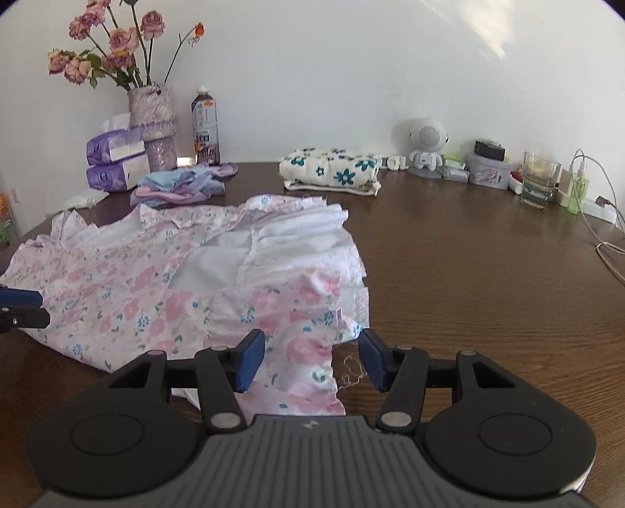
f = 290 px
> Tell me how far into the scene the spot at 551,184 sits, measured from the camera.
42.8 cm
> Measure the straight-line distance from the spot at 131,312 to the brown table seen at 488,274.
34.5 cm
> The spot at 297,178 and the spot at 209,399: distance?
45.0 cm
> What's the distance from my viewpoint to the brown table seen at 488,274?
26.8 cm
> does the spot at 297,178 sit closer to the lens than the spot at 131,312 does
nope
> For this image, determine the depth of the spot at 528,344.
18.2 cm
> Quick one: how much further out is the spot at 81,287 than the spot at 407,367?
16.6 cm
